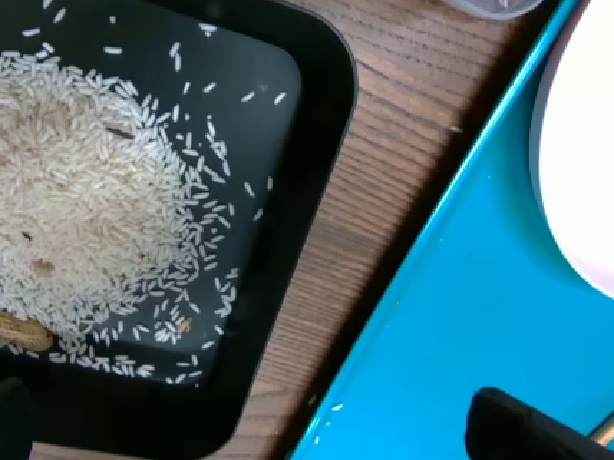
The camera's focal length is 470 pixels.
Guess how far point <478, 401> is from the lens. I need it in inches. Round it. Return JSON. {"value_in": 4}
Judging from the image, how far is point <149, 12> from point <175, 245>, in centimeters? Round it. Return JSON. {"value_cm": 9}
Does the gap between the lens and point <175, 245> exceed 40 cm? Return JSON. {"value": false}
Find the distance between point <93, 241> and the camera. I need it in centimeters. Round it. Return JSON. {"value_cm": 19}
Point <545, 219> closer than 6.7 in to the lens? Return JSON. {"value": false}
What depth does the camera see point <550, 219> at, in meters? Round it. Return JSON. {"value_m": 0.22}
